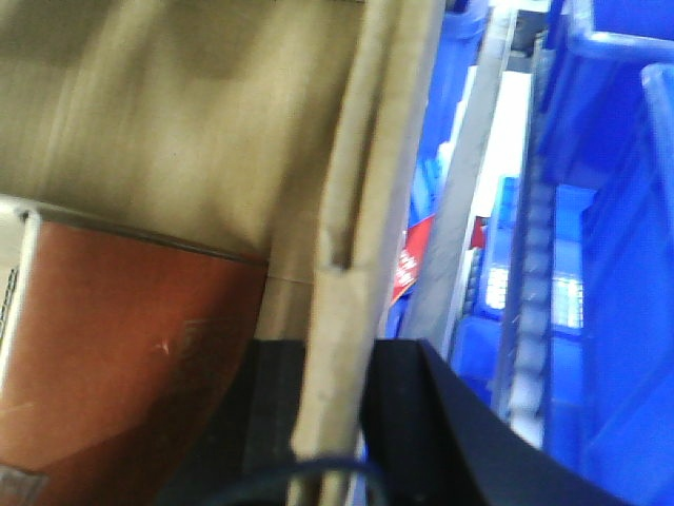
Please report how much more distance separates the camera from the spot at pixel [580, 185] than from the spot at pixel [654, 448].
A. 3 inches
B. 5 inches
C. 11 inches
D. 1 inch
C

Please report how much more distance separates the camera from the spot at pixel [435, 129] than from the spot at pixel [54, 228].
A. 8 inches
B. 32 inches
C. 20 inches
D. 13 inches
C

Please report how much more distance separates the camera from the spot at pixel [627, 160] than from the spot at pixel [400, 224].
A. 19 inches
B. 13 inches
B

Depth of the spot at pixel [136, 70] from the viewer?
A. 3 inches
B. 6 inches
C. 11 inches
D. 23 inches
C

Measure the spot at pixel [627, 160] to the spot at pixel [580, 185], straight line.
A. 14 inches
B. 4 inches
C. 7 inches
B

Give me the direct distance from the spot at pixel [435, 129] to the spot at pixel [136, 70].
A. 10 inches
B. 17 inches
B

